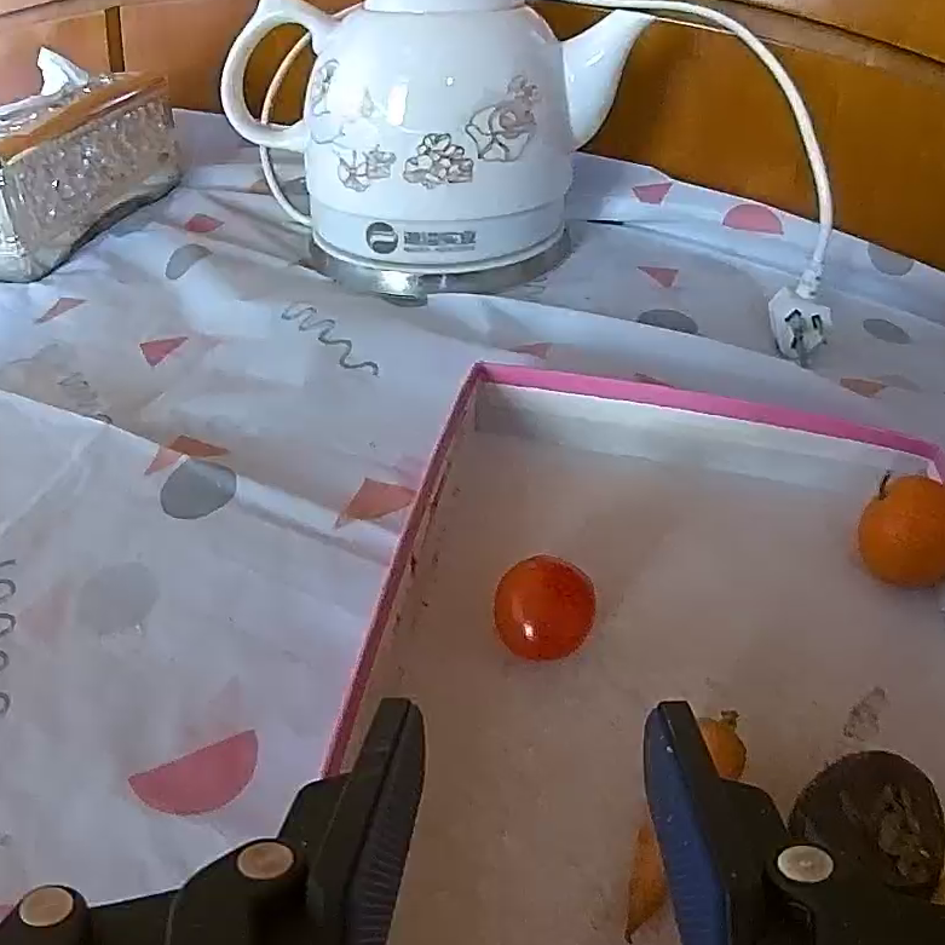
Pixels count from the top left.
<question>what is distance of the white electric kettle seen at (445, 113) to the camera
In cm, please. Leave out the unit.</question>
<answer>30.8</answer>
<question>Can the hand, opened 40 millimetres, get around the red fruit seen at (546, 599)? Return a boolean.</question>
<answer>true</answer>
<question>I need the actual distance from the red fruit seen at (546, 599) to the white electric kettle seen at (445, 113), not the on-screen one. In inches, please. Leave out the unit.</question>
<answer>9.5</answer>
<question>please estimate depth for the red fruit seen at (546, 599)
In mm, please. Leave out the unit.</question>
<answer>200</answer>
